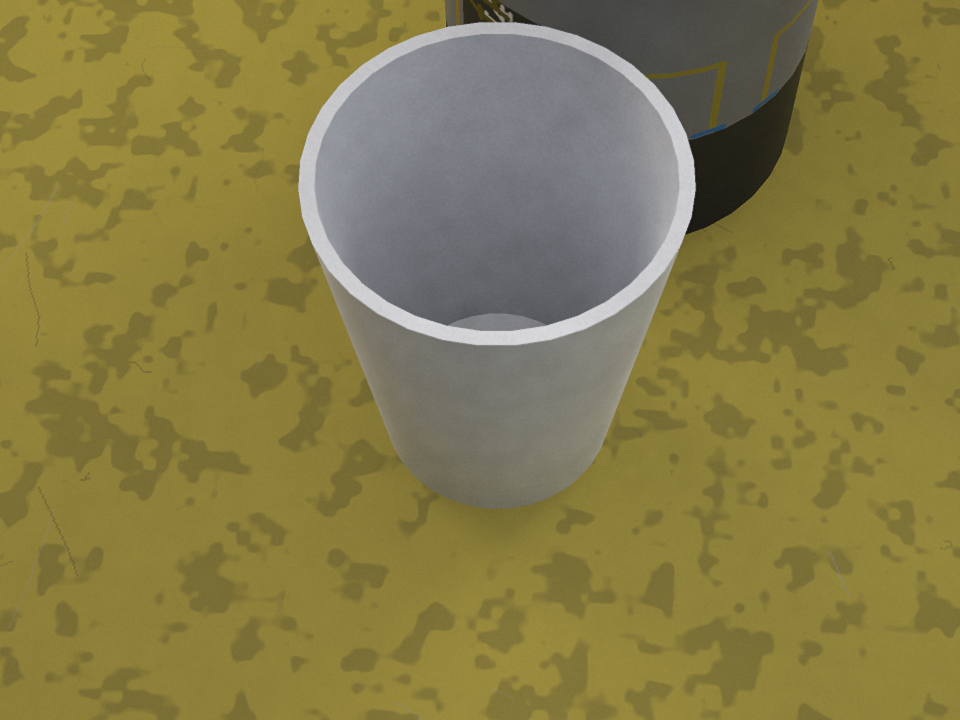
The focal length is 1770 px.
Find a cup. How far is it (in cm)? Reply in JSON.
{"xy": [497, 237], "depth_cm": 39.9}
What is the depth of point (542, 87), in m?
0.360
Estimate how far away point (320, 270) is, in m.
0.433
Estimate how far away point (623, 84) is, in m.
0.347
